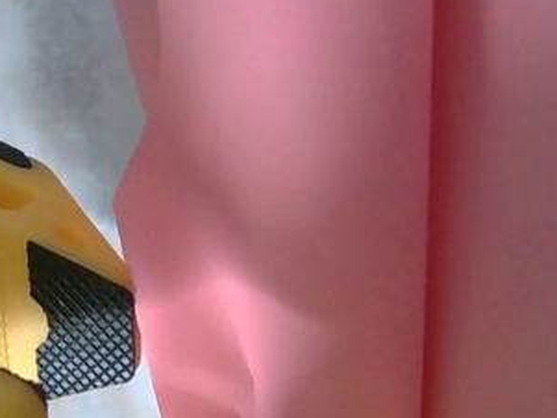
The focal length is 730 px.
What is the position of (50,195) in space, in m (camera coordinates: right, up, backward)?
(-0.035, 0.002, -0.112)

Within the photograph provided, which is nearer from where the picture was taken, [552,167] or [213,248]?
[552,167]

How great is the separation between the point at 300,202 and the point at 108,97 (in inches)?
3.00

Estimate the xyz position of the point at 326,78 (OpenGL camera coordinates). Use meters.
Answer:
(0.005, 0.013, -0.075)

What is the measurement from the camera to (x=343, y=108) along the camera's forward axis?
75mm

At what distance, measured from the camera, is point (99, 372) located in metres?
0.101

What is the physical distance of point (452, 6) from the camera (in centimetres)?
6.9

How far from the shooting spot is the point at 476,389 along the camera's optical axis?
74 mm

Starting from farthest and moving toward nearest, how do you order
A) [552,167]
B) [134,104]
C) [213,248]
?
[134,104] > [213,248] > [552,167]

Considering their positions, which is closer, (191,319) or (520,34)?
(520,34)

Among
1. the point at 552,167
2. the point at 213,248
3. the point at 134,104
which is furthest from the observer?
the point at 134,104

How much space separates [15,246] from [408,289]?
0.174 ft

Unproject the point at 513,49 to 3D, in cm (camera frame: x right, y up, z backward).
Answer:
(2.1, 1.4, -6.5)

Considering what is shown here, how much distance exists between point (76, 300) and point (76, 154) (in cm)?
7.2

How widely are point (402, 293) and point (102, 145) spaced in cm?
9.0

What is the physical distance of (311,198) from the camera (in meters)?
0.079

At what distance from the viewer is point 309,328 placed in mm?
83

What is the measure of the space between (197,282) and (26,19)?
0.373 feet

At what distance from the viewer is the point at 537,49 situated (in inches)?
2.51

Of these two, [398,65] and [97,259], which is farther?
[97,259]

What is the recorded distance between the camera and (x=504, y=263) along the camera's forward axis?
0.228ft

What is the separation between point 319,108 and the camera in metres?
0.076
